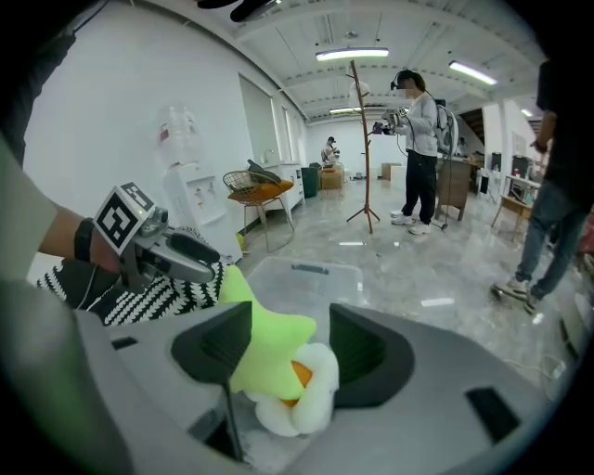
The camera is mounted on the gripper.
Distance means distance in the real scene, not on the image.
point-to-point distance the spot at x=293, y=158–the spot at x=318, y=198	1.70m
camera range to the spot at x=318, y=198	2.93m
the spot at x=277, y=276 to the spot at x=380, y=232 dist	1.19m
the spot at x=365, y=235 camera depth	1.29m
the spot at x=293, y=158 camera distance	3.69m
